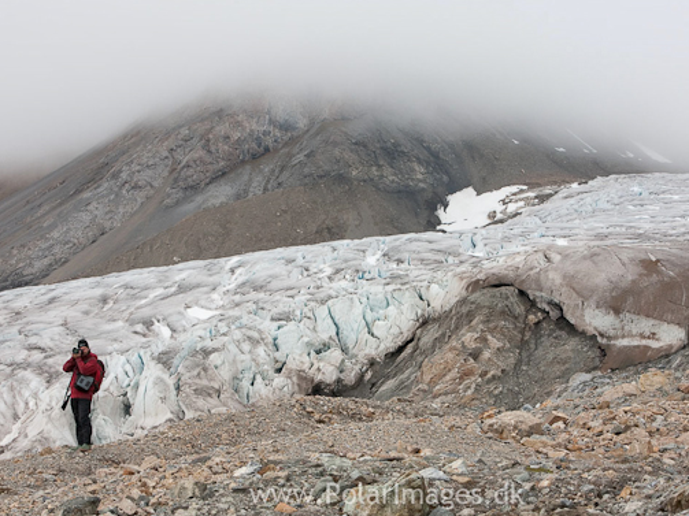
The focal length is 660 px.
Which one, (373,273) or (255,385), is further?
(373,273)

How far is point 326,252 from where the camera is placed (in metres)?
31.6

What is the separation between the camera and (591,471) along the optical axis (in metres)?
5.76

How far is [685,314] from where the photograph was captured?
19.1 meters

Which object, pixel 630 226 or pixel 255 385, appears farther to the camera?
pixel 630 226

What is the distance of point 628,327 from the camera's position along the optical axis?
19845 millimetres

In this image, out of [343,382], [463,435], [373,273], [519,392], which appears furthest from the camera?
[373,273]

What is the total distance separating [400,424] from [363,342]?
46.2ft

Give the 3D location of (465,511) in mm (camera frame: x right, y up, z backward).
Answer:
(982, -2062, -5298)

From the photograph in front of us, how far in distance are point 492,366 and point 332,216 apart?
53.9 metres

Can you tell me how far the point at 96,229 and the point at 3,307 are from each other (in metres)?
52.1

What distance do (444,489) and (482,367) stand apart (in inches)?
558

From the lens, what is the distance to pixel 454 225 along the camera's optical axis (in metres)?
72.8

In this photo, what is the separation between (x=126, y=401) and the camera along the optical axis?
21659 mm

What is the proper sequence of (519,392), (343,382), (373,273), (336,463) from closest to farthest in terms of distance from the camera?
1. (336,463)
2. (519,392)
3. (343,382)
4. (373,273)

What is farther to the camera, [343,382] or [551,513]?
[343,382]

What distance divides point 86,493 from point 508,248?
22341 millimetres

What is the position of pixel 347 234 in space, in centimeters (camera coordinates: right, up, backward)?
(32, 247, -7004)

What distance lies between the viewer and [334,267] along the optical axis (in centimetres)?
2865

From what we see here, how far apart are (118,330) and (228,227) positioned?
4376cm

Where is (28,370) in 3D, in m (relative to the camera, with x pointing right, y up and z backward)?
(-10.86, -3.87, -23.23)

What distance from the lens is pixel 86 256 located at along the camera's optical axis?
74.5 m

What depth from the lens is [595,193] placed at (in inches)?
1891
